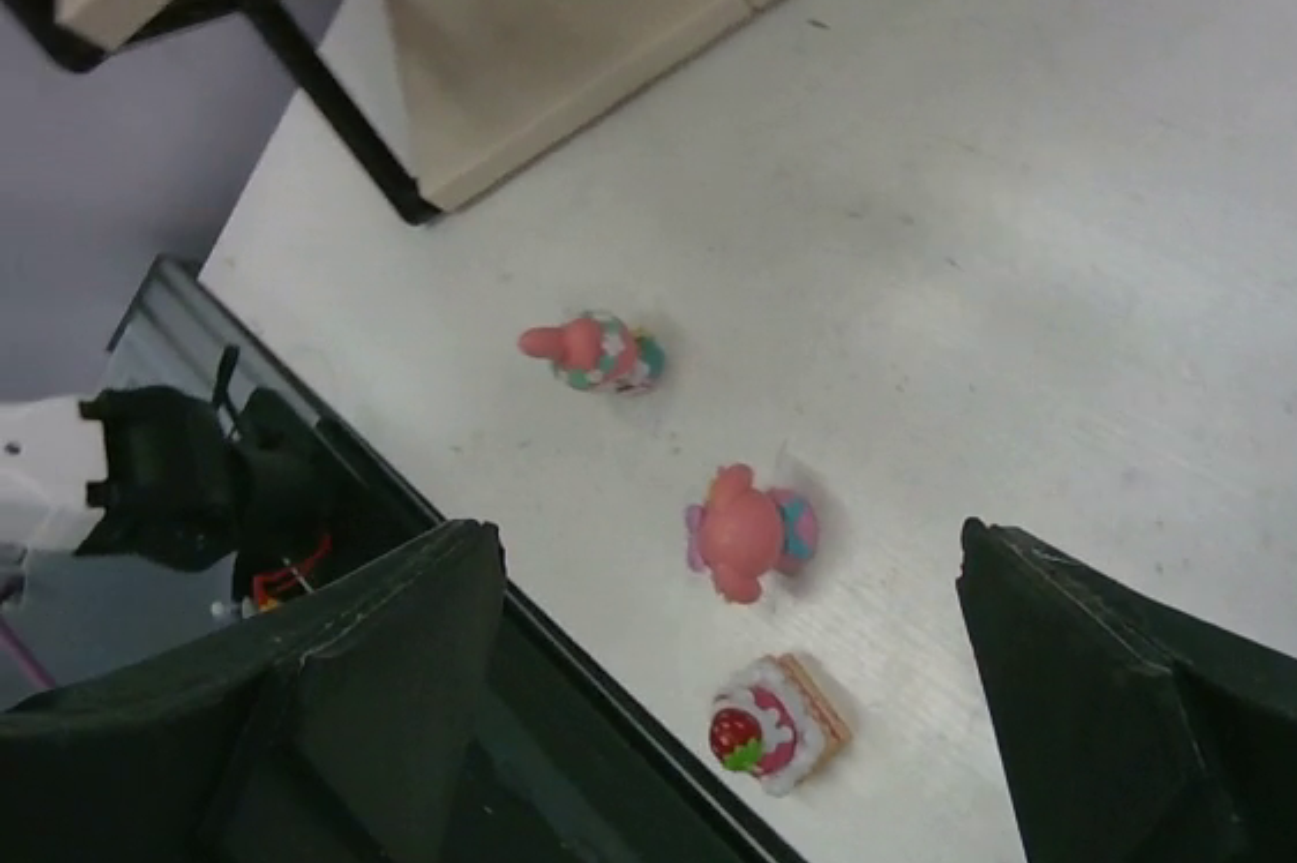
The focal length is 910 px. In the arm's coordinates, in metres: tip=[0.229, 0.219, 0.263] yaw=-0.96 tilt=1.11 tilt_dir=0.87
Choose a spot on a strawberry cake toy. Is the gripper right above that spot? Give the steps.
Strawberry cake toy: at (776, 728)
Spot straight below the gripper: (1009, 533)
Offset right in the picture ≈ -0.086 m
Offset up in the picture ≈ -0.078 m
Picture right, in the arm's axes = (cos(yaw), sin(yaw)) = (cos(-0.96), sin(-0.96)) = (0.574, -0.819)
Picture up, in the arm's axes = (-sin(yaw), cos(yaw)) = (0.819, 0.574)
Move = offset right × picture right + offset up × picture up = -0.086 × (0.574, -0.819) + (-0.078) × (0.819, 0.574) = (-0.113, 0.026) m
Target = tip + move = (0.229, 0.219) + (-0.113, 0.026) = (0.116, 0.245) m
Distance to move = √((-0.113)² + 0.026²) = 0.116 m
Lined up (within 0.02 m)? 0.116 ≥ 0.02, so no
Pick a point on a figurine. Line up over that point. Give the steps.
Figurine: at (751, 531)
Spot straight below the gripper: (1009, 533)
Offset right in the picture ≈ -0.098 m
Offset up in the picture ≈ 0.000 m
Picture right, in the arm's axes = (cos(yaw), sin(yaw)) = (cos(-0.96), sin(-0.96)) = (0.574, -0.819)
Picture up, in the arm's axes = (-sin(yaw), cos(yaw)) = (0.819, 0.574)
Move = offset right × picture right + offset up × picture up = -0.098 × (0.574, -0.819) + 0.000 × (0.819, 0.574) = (-0.056, 0.080) m
Target = tip + move = (0.229, 0.219) + (-0.056, 0.080) = (0.173, 0.299) m
Distance to move = √((-0.056)² + 0.080²) = 0.098 m
Lined up to begin with (within 0.02 m)? 0.098 ≥ 0.02, so no
